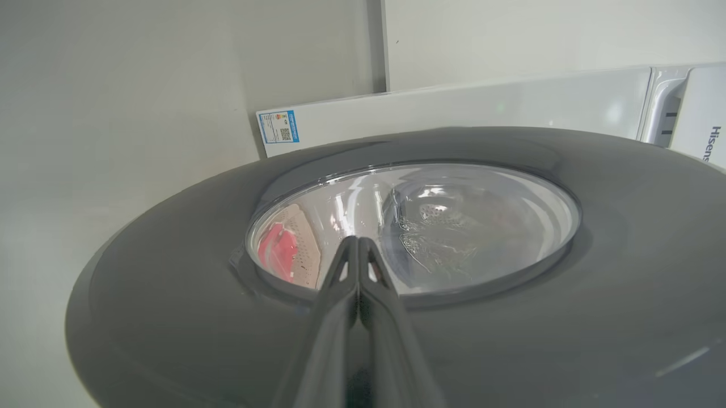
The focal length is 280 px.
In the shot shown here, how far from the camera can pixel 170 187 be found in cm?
47.0

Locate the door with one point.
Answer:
(510,340)

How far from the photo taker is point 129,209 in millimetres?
417

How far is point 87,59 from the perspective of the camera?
357 millimetres

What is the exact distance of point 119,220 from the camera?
40.4cm

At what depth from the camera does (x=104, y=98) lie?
0.379m
